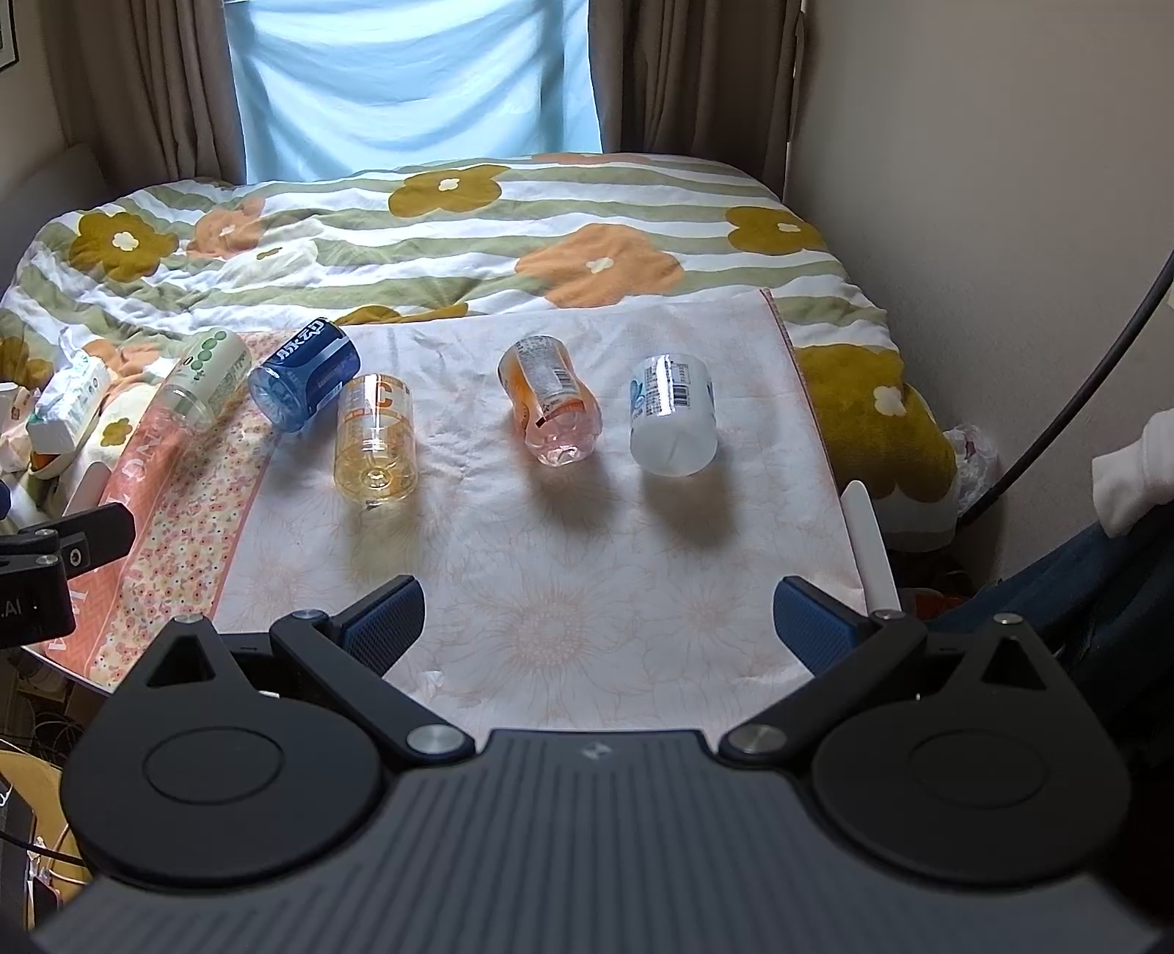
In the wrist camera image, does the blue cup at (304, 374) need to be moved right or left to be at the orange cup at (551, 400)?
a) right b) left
a)
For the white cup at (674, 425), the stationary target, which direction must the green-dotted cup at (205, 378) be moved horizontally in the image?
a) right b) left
a)
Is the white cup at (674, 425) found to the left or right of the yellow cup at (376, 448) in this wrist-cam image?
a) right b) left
a)
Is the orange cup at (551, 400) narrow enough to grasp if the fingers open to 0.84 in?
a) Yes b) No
b)
